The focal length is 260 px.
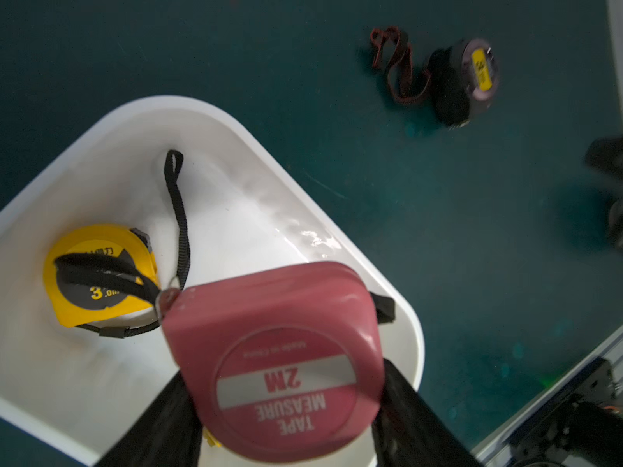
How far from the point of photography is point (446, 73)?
236 millimetres

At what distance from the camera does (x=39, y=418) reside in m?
0.109

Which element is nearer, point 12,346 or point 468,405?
point 12,346

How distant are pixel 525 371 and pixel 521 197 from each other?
0.634 feet

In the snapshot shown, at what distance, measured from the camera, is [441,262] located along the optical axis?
0.276 meters

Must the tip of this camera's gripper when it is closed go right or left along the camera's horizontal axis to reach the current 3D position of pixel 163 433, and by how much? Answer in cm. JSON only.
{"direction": "left", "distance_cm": 2.7}

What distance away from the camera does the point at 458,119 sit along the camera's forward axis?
24.8 centimetres

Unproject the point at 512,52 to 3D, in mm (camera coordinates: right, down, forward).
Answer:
(215, -184, 298)

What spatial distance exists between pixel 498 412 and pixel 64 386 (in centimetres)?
40.8

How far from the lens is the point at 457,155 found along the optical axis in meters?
0.275

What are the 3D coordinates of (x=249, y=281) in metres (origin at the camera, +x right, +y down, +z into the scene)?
(-0.018, 0.013, 0.075)

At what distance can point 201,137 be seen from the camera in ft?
0.510

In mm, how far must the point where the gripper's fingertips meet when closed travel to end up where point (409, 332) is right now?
119

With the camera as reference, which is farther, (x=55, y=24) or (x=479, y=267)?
(x=479, y=267)

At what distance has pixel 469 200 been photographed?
0.285 m

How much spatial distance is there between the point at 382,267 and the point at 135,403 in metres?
0.212

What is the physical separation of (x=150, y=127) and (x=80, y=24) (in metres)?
0.087

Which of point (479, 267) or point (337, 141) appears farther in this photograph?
point (479, 267)

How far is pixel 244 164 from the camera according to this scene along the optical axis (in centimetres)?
15.9

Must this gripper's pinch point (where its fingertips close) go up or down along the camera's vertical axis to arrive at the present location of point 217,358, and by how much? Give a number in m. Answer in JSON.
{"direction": "up", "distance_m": 0.017}

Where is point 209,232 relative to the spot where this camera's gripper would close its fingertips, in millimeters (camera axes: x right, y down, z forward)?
(-67, -49, 90)

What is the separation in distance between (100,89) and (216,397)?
0.189 meters

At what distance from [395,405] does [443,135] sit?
0.254m

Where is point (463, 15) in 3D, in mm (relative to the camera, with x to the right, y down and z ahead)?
(149, -202, 269)

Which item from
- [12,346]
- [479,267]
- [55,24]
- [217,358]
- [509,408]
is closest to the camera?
[217,358]

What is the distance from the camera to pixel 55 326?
0.147 metres

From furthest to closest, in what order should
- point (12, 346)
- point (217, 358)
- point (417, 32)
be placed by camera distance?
point (417, 32) > point (12, 346) > point (217, 358)
